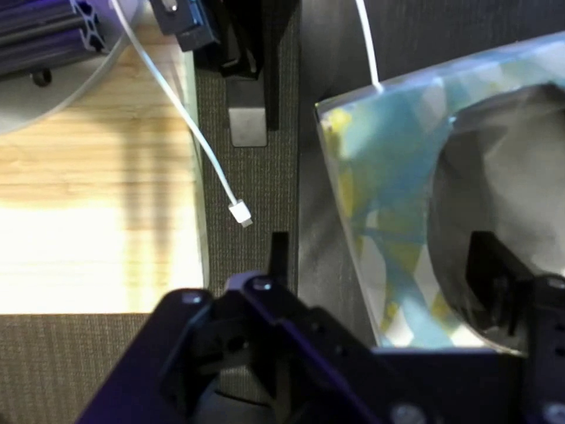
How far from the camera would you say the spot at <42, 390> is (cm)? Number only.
128.0
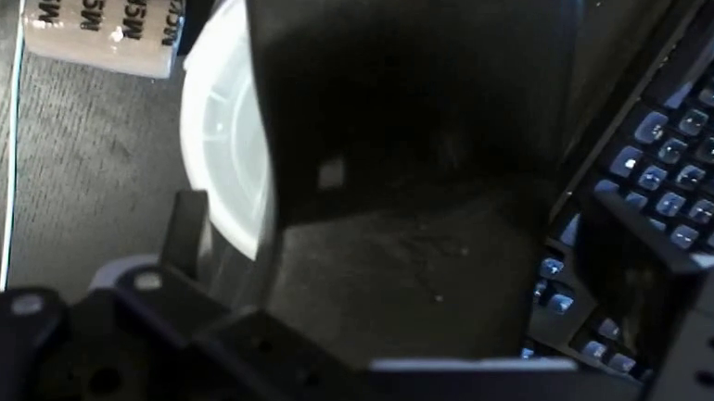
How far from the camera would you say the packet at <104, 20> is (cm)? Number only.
32.9
